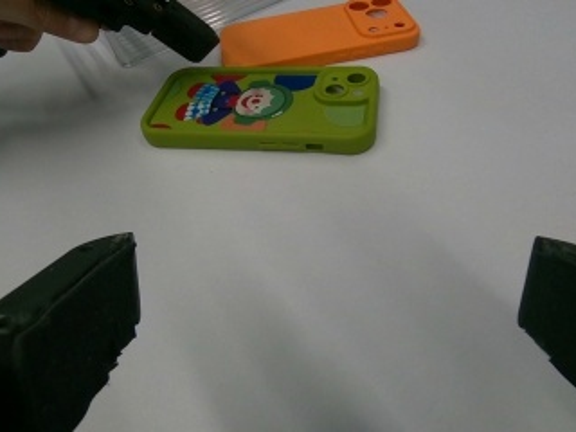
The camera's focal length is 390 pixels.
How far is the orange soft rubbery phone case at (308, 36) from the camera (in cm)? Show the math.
True size ~ 14.9 cm
Edges: (222, 52), (412, 19)
Apparent size = sqrt((412 - 222)**2 + (52 - 19)**2) = 193 px
Distance from the camera = focal length * true size / apparent size = 390 * 14.9 / 193 = 30.1 cm
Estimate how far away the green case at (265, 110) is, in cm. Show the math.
True size ~ 15.3 cm
Edges: (146, 110), (377, 110)
Apparent size = 377 - 146 = 231 px
Distance from the camera = focal length * true size / apparent size = 390 * 15.3 / 231 = 25.8 cm
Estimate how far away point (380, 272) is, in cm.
18.4
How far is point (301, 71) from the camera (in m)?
0.27
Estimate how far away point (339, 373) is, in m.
0.16
